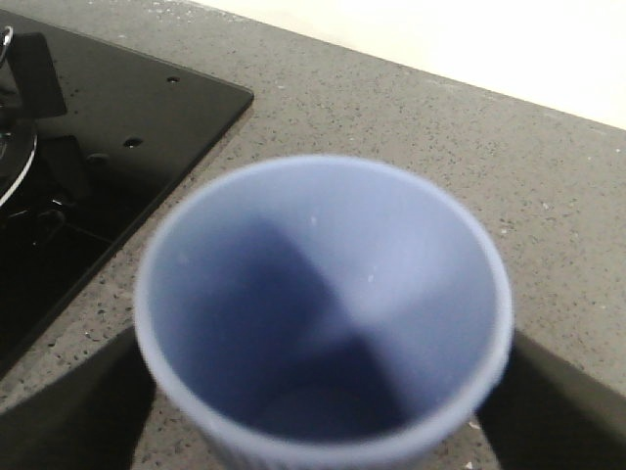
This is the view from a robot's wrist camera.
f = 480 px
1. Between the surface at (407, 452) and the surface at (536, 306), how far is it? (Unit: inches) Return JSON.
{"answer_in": 8.2}
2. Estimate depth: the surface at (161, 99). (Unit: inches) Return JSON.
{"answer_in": 12.6}
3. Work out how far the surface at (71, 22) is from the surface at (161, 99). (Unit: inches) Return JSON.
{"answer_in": 5.4}
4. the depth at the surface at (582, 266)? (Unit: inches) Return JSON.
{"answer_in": 10.7}
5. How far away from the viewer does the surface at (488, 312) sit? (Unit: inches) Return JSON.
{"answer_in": 3.9}
